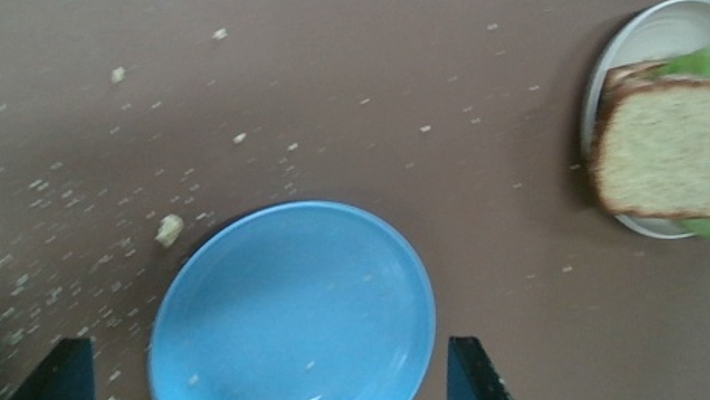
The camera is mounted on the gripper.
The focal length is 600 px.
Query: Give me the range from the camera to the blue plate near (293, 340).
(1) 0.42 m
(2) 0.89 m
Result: 1
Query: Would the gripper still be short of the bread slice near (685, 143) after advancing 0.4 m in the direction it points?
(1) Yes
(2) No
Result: 2
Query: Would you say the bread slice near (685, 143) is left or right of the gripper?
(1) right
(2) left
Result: 1
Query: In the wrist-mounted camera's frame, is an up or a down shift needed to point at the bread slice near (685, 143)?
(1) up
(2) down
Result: 1
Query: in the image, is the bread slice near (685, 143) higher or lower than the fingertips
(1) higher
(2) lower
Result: 1
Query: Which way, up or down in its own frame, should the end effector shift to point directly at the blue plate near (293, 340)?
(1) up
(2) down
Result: 2
